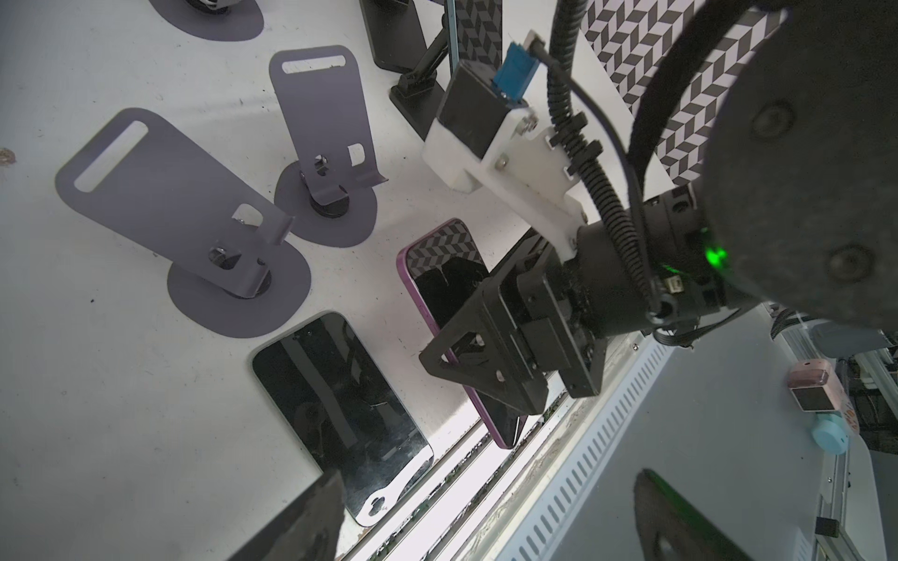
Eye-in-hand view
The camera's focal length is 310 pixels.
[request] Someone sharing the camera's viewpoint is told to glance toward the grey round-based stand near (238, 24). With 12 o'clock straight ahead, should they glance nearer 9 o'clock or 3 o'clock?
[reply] 9 o'clock
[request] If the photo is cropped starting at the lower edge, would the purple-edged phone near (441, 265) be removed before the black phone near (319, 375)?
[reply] no
